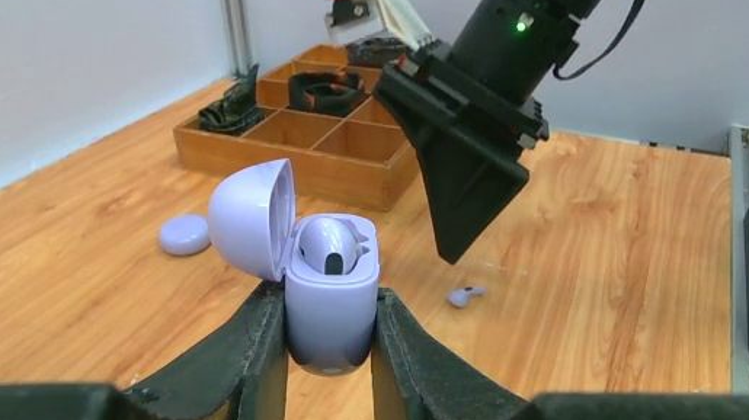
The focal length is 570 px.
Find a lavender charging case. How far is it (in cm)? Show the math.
Location: (255, 231)
Edges: (247, 169), (371, 344)
Size in pixels = √((371 − 247)² + (344 − 169)²) = 214 px
Physical size ≈ 4.8 cm
Depth = focal length × physical size ÷ size in pixels = 570 × 4.8 ÷ 214 = 12.8 cm
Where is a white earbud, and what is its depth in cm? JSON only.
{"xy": [329, 246], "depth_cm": 12.7}
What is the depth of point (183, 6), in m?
0.86
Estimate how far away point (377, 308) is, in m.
0.12
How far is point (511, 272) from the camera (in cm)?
46.7
